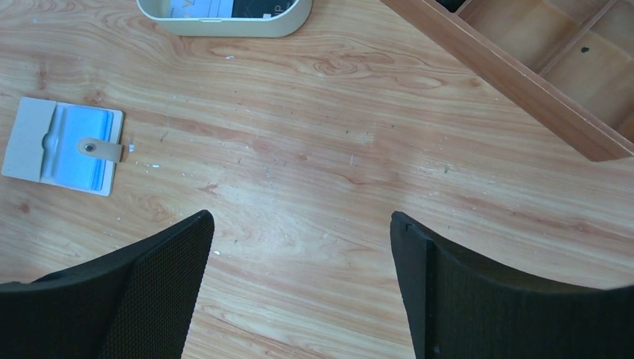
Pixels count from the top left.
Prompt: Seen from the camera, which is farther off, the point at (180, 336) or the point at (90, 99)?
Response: point at (90, 99)

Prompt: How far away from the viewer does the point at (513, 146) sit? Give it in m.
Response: 0.298

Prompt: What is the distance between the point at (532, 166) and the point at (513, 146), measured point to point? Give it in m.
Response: 0.024

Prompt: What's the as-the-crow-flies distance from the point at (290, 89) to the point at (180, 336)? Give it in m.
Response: 0.278

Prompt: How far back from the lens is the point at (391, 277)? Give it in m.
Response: 0.314

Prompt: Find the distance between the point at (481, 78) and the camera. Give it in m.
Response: 0.307

